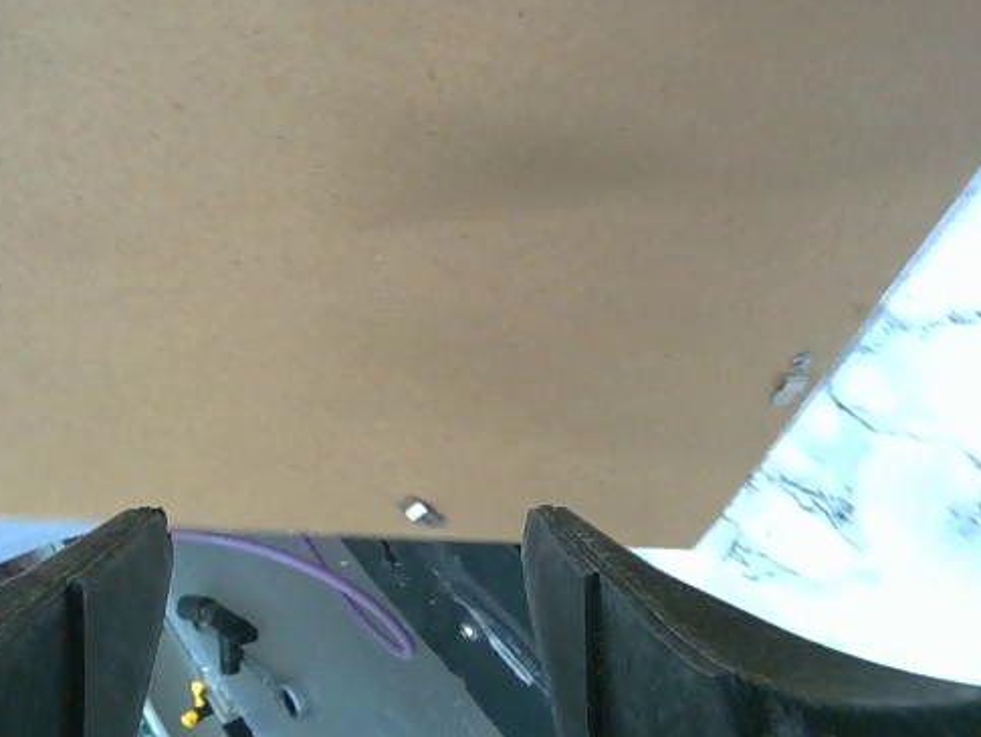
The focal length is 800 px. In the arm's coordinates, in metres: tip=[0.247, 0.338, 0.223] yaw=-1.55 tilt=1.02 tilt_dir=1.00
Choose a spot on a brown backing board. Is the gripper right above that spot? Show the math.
Brown backing board: pixel (479, 223)
Spot straight below the gripper: (846, 342)
Gap right in the image ~ -0.056 m
Gap up in the image ~ 0.043 m
Image right, in the arm's axes = (cos(yaw), sin(yaw)) = (cos(-1.55), sin(-1.55)) = (0.021, -1.000)
Image up, in the arm's axes = (-sin(yaw), cos(yaw)) = (1.000, 0.021)
Move = gap right * image right + gap up * image up = -0.056 * (0.021, -1.000) + 0.043 * (1.000, 0.021) = (0.042, 0.057) m
Goal = tip + move = (0.247, 0.338) + (0.042, 0.057) = (0.289, 0.395) m
Distance to move = sqrt(0.042**2 + 0.057**2) = 0.071 m
Lined up (within 0.02 m)? 0.071 >= 0.02, so no
